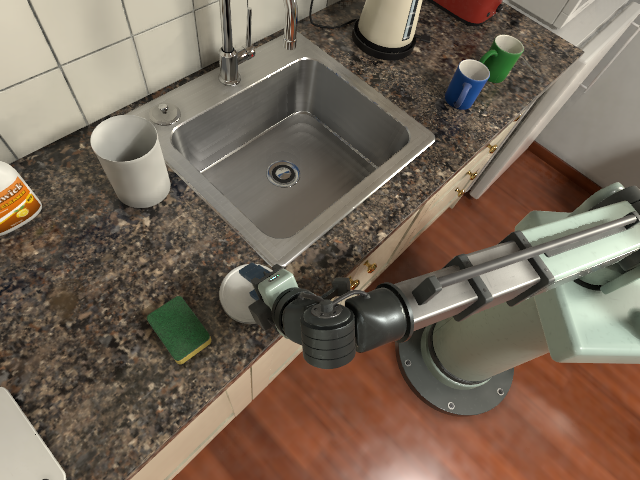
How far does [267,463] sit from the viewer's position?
1.428m

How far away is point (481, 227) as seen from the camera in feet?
6.714

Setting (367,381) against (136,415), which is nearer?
(136,415)

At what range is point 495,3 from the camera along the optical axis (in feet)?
4.058

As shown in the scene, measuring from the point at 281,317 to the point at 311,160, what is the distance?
26.34 inches

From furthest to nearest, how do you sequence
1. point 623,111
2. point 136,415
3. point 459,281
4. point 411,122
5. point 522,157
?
1. point 522,157
2. point 623,111
3. point 411,122
4. point 136,415
5. point 459,281

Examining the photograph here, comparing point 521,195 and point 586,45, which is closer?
point 586,45

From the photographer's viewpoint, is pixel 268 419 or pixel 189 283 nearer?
pixel 189 283

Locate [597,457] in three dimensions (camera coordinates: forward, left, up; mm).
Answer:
(1585, -1056, -828)

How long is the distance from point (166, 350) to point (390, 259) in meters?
1.044

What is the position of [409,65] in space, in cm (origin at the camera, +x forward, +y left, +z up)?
(114.2, -24.6, 47.9)

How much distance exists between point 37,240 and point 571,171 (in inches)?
95.51

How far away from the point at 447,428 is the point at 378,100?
4.009ft

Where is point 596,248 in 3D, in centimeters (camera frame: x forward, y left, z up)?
(70.0, -46.5, -1.4)

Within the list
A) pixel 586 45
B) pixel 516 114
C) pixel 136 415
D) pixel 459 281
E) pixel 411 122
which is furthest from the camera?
pixel 586 45

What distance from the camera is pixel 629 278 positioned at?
0.830 m

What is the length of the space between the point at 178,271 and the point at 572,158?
222.4 cm

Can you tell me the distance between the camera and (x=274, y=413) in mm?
1508

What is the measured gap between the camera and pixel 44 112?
80.2 cm

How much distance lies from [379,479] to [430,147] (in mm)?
1149

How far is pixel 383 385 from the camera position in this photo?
5.279 feet

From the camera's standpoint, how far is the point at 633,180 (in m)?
2.070

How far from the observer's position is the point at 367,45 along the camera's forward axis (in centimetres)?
113.6
